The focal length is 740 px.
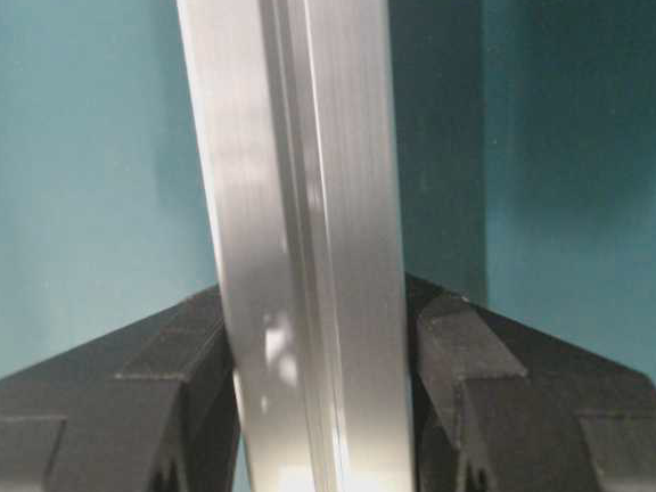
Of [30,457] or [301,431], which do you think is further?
[301,431]

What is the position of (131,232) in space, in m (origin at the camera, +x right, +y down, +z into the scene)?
(-0.050, -0.003, 0.187)

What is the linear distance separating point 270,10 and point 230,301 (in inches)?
1.70

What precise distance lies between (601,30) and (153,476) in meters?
0.136

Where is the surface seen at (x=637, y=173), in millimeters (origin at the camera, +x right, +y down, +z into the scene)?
(72, -17, 175)

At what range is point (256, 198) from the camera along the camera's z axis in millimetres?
111

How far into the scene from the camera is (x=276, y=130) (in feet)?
0.355

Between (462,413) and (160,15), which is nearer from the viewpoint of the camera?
(462,413)

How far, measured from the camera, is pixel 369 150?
10.9 cm

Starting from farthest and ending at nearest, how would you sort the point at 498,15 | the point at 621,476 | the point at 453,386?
the point at 498,15, the point at 453,386, the point at 621,476

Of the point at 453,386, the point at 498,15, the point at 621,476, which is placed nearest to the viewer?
the point at 621,476

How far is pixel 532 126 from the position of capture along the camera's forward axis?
0.564ft

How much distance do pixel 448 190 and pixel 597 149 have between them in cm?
3.5

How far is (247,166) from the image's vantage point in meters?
0.110

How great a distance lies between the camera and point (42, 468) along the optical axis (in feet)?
0.257

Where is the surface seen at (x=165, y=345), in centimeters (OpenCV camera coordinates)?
(-2.3, 1.4, 10.5)

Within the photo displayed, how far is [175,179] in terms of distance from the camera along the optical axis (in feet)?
0.595

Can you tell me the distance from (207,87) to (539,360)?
2.35 inches

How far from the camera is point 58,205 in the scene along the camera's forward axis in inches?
7.27

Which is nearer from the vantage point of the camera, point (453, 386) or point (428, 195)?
point (453, 386)

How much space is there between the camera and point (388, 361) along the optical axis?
0.383 feet

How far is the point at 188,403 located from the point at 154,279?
98mm
